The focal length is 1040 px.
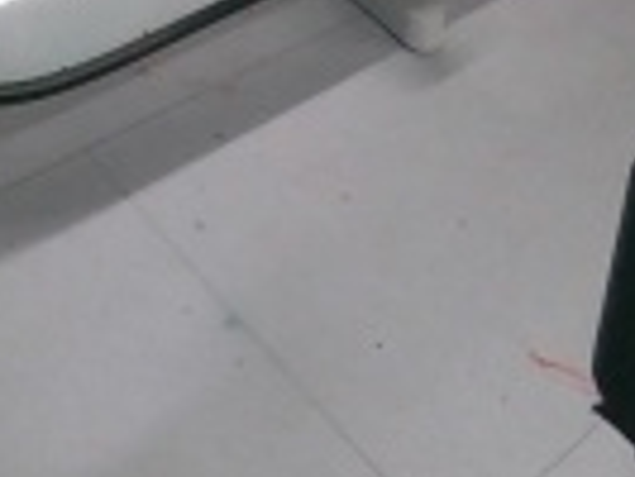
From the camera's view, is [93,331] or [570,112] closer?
[93,331]

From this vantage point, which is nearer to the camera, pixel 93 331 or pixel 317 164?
pixel 93 331

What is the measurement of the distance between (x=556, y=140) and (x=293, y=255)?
0.065 m

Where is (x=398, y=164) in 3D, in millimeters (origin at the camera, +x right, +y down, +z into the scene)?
(14, -14, 199)

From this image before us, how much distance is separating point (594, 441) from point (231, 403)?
60mm

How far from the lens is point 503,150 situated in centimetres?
20.9

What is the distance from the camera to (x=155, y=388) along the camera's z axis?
15.8cm

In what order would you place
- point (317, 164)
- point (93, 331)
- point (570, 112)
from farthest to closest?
point (570, 112)
point (317, 164)
point (93, 331)

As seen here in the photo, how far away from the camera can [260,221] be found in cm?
18.3

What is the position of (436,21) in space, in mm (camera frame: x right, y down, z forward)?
(23, -43, 215)

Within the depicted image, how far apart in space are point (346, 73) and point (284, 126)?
0.81 inches

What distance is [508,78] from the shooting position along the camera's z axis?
22.1 centimetres

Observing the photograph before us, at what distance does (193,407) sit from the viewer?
158 mm

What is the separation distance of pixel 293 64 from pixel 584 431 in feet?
0.291

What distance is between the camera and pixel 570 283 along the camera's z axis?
193mm

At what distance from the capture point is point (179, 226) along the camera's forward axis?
17.8 centimetres

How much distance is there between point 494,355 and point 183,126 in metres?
0.069

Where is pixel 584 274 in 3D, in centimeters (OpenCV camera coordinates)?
(4.7, 0.7, 19.5)

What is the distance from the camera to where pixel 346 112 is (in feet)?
0.670

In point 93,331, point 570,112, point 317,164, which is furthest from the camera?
point 570,112

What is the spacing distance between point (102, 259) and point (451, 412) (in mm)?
62

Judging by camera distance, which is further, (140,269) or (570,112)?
(570,112)

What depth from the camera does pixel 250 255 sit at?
0.178m
